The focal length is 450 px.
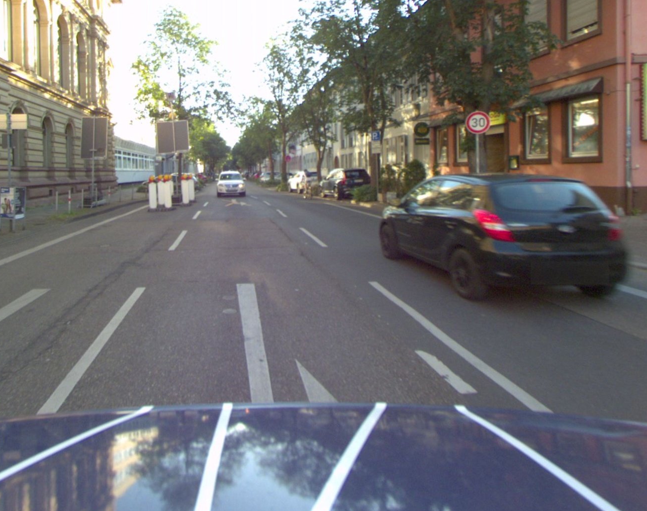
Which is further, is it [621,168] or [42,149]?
[42,149]

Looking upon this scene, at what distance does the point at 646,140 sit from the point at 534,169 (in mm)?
3567

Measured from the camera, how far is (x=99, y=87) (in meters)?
26.6

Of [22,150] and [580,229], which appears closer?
[580,229]

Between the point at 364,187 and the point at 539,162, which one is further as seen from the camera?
the point at 364,187

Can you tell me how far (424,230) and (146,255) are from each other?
5346 mm

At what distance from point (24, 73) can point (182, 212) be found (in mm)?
9782

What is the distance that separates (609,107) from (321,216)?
28.5 feet

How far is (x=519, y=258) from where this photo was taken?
4.77 meters

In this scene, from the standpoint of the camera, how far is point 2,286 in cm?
629

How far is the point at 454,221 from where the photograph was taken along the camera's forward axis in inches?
254

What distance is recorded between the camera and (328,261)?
862 cm

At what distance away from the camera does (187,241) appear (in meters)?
10.7

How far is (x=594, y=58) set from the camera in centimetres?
1397

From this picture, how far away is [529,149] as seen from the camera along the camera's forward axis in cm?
1735

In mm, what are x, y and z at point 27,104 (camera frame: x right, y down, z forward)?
(-12993, -6425, 16894)

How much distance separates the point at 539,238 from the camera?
4773 millimetres

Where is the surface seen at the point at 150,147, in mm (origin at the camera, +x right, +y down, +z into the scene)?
(-20970, -12735, 50235)

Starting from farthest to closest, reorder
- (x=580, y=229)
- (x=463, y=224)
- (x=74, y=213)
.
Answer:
(x=74, y=213)
(x=463, y=224)
(x=580, y=229)

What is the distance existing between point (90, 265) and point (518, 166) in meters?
15.2

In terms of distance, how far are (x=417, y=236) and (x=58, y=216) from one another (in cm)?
1374

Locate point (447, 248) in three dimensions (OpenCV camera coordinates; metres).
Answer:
(1.46, -0.13, 6.24)

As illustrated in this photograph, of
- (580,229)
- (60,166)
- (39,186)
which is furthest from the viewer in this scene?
(60,166)
